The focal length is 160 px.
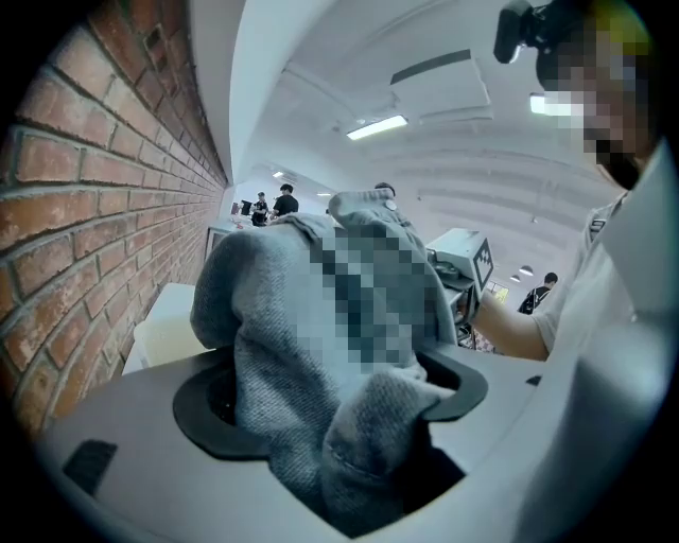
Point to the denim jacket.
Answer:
(319, 362)

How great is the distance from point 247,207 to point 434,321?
468.6 centimetres

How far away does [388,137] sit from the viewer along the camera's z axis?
8.405 ft

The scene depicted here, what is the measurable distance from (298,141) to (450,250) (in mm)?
3548

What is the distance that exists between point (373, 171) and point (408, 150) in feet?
3.645

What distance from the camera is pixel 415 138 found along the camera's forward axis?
2.315 metres

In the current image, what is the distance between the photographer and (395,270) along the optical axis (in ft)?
0.341

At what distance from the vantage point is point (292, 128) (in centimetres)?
240.3

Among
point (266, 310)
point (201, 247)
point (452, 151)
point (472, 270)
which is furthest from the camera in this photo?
point (452, 151)

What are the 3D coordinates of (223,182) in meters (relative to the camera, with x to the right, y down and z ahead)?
(-1.592, -1.186, 1.785)

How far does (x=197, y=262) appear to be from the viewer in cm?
125.9

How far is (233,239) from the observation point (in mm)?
79

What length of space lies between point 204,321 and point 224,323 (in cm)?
1.4

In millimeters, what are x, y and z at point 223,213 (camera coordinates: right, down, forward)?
(-2046, -972, 2418)

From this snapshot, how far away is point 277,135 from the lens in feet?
7.725

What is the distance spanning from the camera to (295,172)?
9.443 ft

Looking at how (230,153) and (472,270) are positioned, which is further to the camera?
(230,153)

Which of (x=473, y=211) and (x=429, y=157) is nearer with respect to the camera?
(x=429, y=157)
